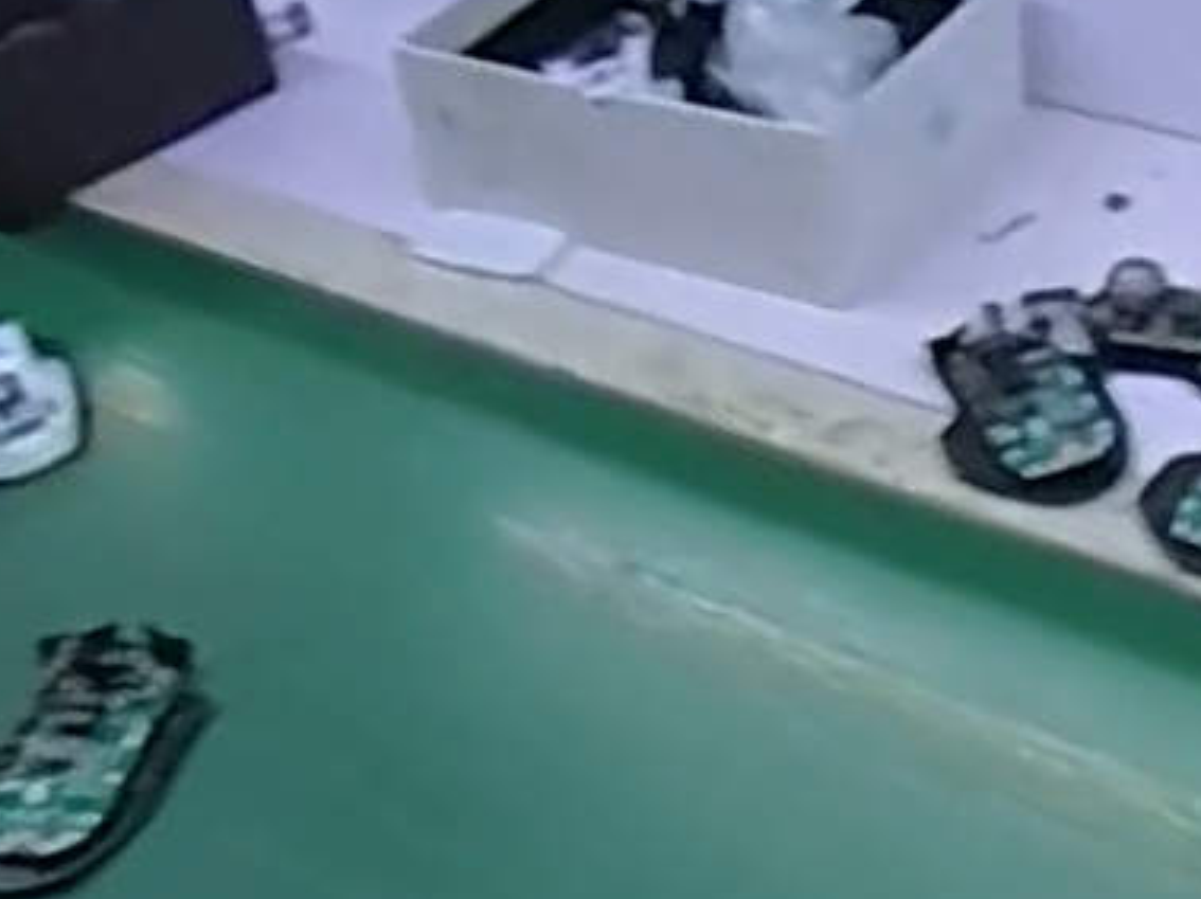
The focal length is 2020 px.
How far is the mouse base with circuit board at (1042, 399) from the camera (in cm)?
82.4
